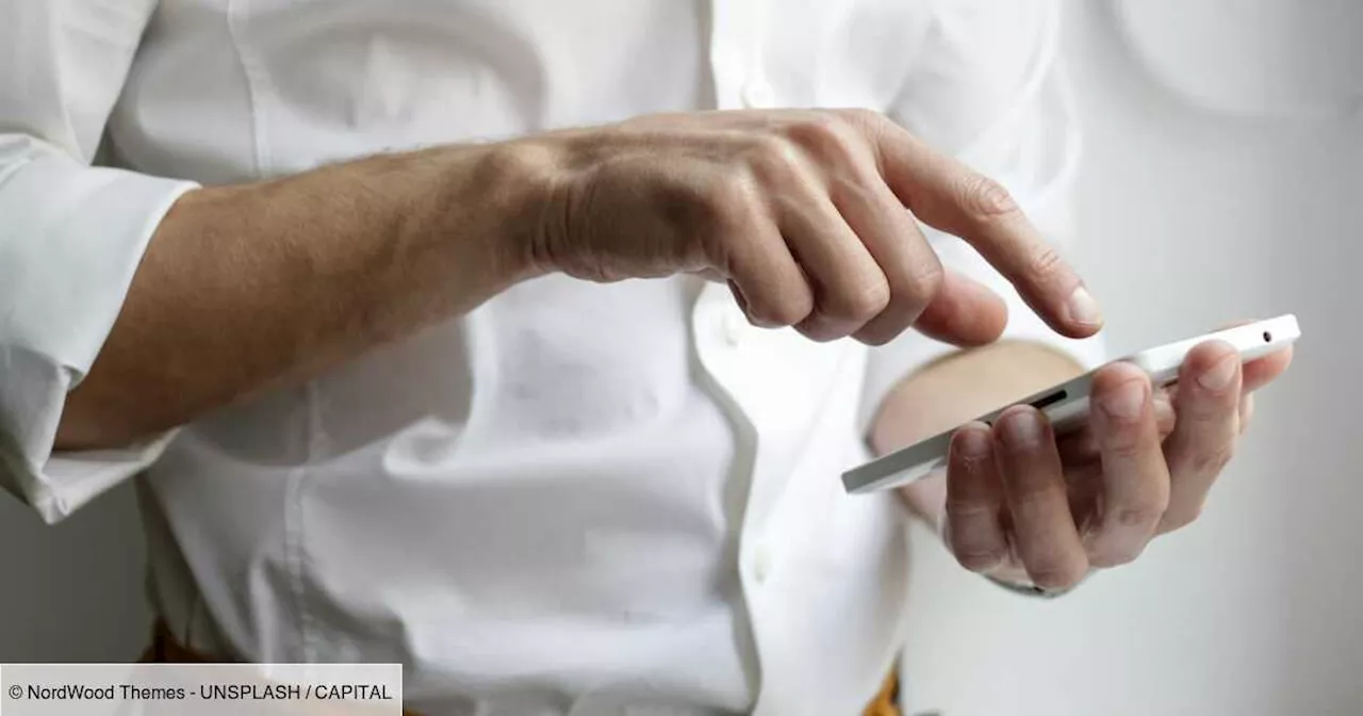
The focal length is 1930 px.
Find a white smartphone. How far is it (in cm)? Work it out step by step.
Pixel: (1067, 401)
Edge pixels: (842, 483), (1293, 320)
Apparent size = sqrt((1293 - 842)^2 + (483 - 320)^2) = 480 px
Physical size ≈ 14.0 cm
Distance = focal length * physical size / apparent size = 1930 * 14.0 / 480 = 56.3 cm
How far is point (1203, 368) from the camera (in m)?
0.54
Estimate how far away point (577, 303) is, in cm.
64.7
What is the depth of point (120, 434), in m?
0.59
